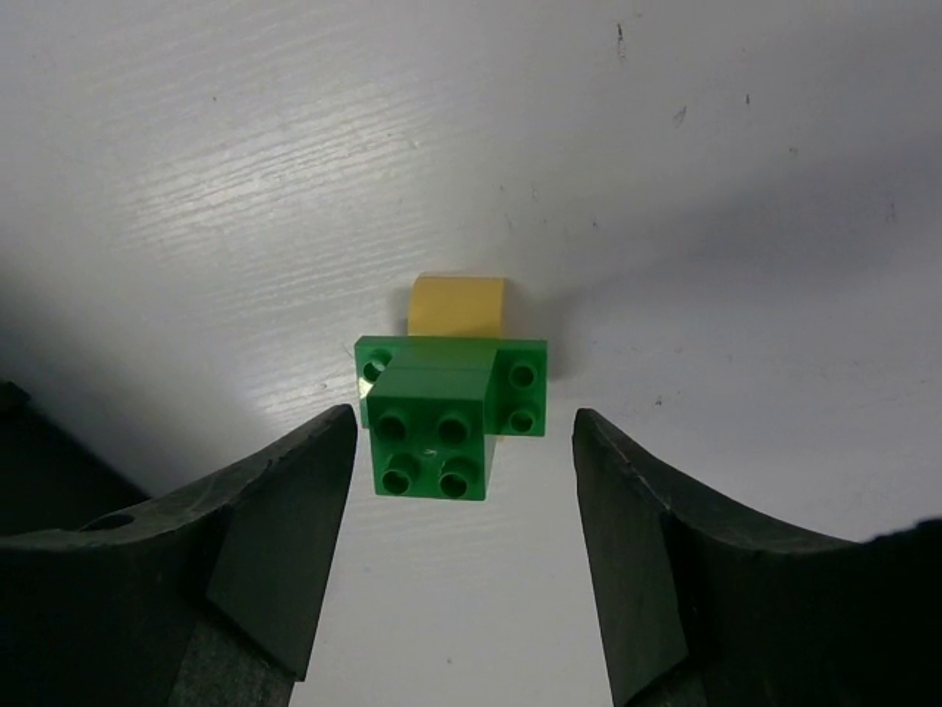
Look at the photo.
- does the small yellow lego at (459,307) fall within 10 cm of gripper tips
Write 1 for yes and 0 for no.
- 1
- how far is the green lego at (449,420) off the gripper centerline, left or right?
- 0.3 cm left
- depth of the green lego at (449,420)
- 15.4 cm
